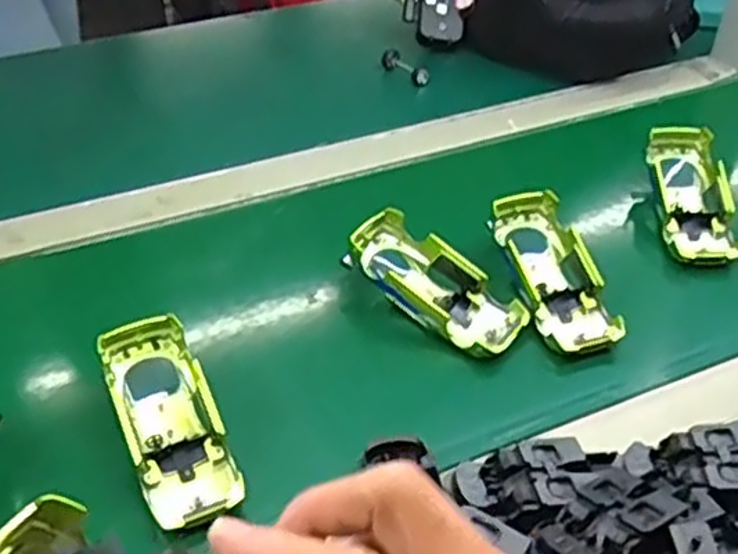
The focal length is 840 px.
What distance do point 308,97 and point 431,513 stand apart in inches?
30.74

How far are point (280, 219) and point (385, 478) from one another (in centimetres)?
70.7

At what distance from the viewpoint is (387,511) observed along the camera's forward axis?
23.8 cm

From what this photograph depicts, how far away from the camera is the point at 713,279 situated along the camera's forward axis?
64.0cm

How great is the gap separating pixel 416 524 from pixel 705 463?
0.298m

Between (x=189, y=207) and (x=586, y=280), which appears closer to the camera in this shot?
(x=586, y=280)

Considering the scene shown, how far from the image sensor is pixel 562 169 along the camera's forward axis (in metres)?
0.809

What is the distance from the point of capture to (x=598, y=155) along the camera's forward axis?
810 mm

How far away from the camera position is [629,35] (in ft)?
2.696

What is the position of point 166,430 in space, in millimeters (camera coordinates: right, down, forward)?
(-123, 93, 512)

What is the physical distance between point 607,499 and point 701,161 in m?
0.372

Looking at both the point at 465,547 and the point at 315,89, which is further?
the point at 315,89

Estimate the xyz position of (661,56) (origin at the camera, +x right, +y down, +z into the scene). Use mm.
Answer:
(308, -233, 888)

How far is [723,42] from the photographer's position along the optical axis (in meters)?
0.870

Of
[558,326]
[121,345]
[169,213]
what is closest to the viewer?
[121,345]

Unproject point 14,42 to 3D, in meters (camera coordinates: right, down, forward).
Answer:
(-0.480, -0.318, 1.137)

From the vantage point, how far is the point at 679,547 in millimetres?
416

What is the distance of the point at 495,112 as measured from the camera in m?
0.804

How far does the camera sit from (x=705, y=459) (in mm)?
476

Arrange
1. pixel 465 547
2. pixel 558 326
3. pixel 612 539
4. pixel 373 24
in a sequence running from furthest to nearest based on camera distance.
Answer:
pixel 373 24, pixel 558 326, pixel 612 539, pixel 465 547

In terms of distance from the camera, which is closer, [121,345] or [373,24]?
[121,345]

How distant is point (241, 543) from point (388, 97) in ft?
2.215

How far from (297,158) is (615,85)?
0.359m
